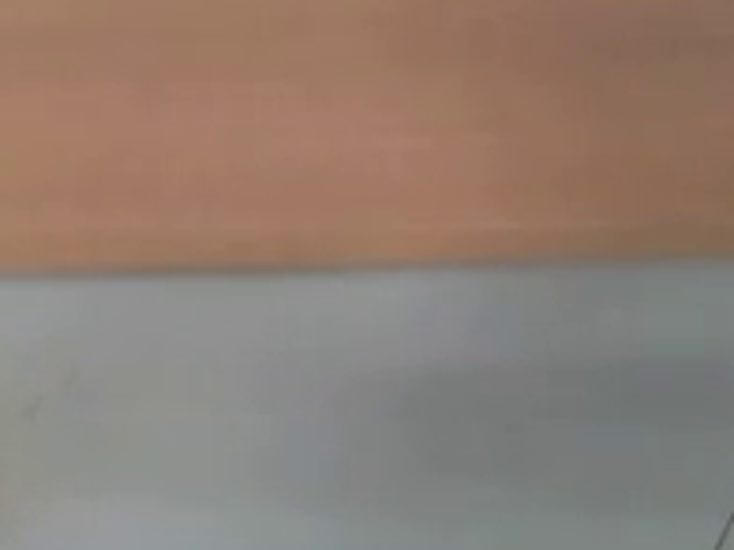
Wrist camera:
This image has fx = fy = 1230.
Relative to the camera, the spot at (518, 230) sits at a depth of 43 cm.
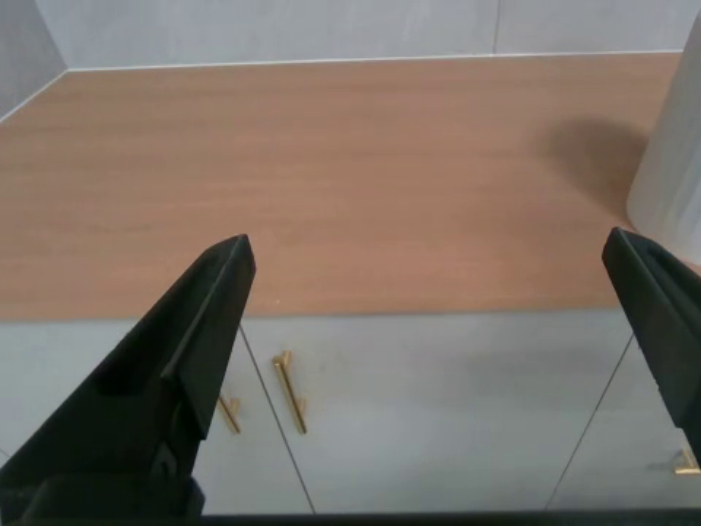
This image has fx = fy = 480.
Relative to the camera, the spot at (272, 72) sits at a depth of 81 cm.
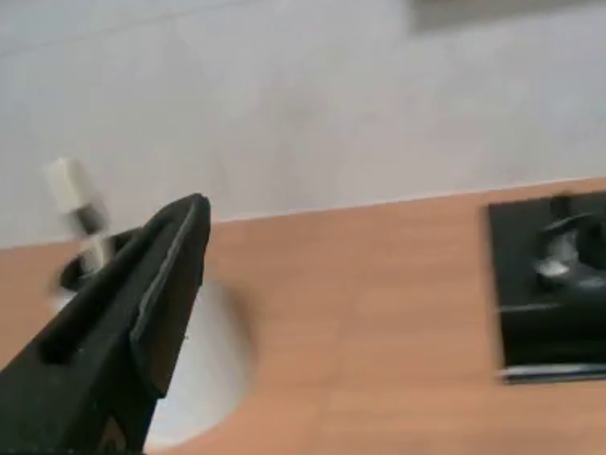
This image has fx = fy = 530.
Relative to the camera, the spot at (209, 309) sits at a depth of 56 cm.
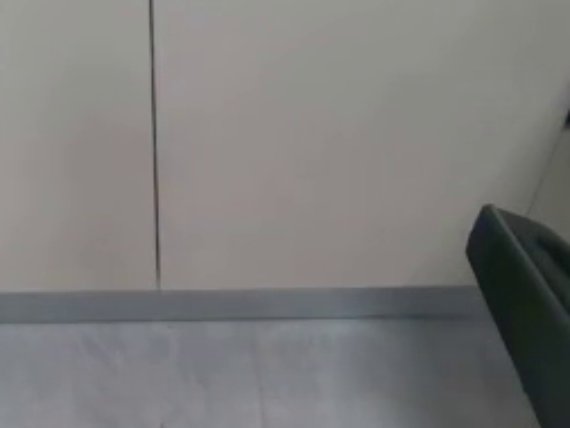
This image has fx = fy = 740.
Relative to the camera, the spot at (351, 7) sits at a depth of 68 cm.
